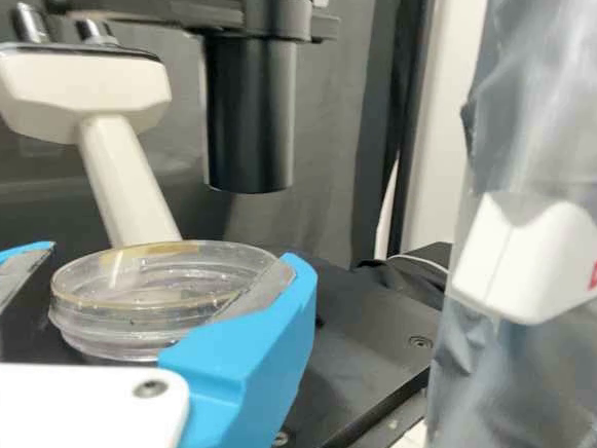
How far away from the viewer does the surface at (502,134) sit? Use metres. Format: JSON
=> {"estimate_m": 0.097}
What's the camera's distance to the surface at (556,311)? Use metres. Format: JSON
=> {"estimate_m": 0.091}
What is the distance between the camera and the surface at (474,417)? Use metres. Format: JSON
=> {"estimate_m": 0.124}
The surface at (499,299) — depth? Use metres. Format: JSON
=> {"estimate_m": 0.091}
Determine whether the surface at (446,102) is positioned at a distance of less than 0.6 m from the camera. Format: JSON
=> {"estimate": false}
